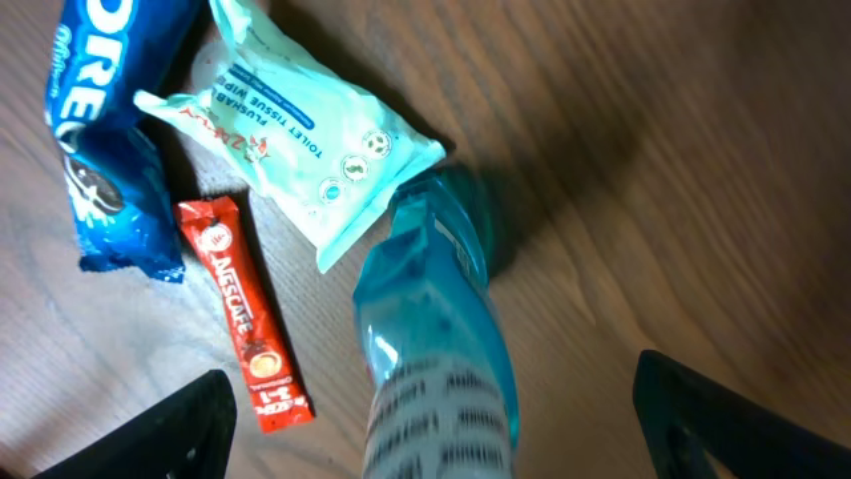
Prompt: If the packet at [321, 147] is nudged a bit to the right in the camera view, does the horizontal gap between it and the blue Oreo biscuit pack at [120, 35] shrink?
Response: no

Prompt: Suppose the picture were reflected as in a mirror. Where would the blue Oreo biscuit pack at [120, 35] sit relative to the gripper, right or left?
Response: right

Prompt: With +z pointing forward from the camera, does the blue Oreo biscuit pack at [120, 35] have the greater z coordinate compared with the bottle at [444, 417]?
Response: yes

